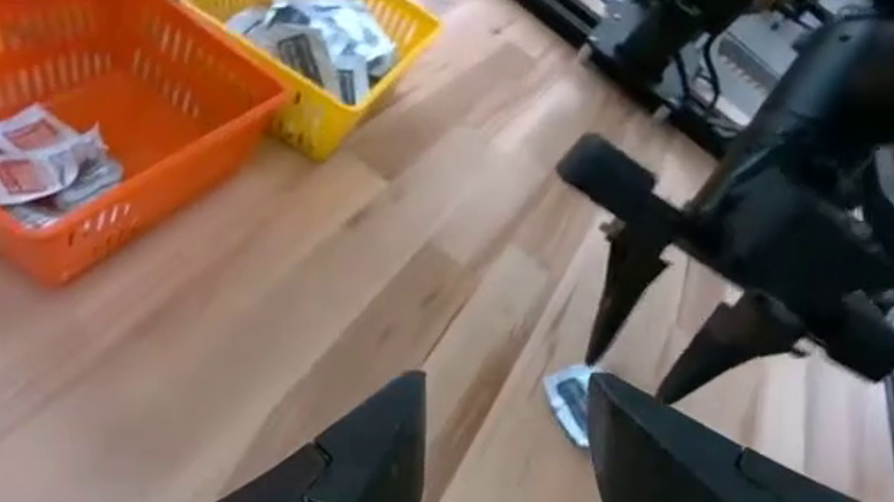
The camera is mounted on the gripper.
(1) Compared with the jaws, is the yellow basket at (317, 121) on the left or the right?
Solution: left
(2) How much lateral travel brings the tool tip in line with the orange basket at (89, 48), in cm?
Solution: left: 20.4 centimetres
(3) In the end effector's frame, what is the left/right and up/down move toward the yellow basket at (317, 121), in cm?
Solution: left: 8.8 centimetres, then up: 4.2 centimetres
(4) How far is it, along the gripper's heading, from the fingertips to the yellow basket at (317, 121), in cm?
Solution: 24.6 centimetres
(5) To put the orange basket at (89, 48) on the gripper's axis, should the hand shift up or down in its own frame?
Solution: up
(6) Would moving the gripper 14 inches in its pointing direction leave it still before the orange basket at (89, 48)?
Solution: nope
